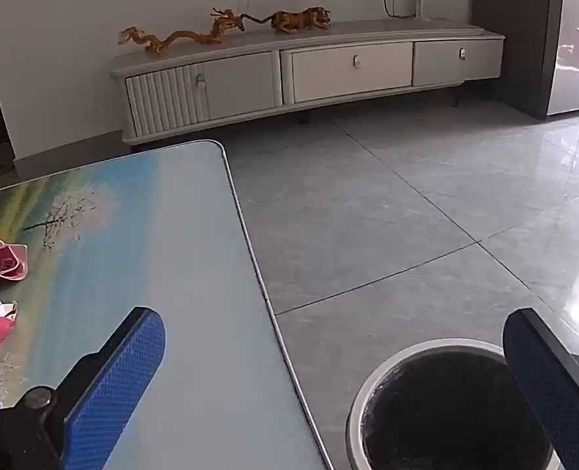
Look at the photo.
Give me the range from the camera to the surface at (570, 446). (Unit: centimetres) 6.0 cm
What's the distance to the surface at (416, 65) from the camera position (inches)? 63.2 in
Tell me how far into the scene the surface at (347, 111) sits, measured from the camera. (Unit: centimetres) 179.9 cm
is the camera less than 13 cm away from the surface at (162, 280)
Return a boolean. false
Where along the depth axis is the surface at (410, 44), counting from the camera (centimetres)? 153.9 cm
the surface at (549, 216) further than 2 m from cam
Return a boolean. false
